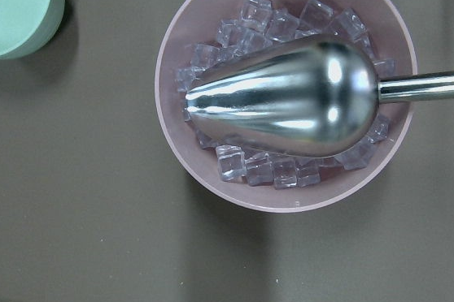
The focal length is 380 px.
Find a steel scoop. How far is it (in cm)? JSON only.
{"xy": [302, 97], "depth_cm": 26.9}
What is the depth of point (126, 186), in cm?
39.9
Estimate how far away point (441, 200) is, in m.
0.36
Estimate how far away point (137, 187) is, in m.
0.40
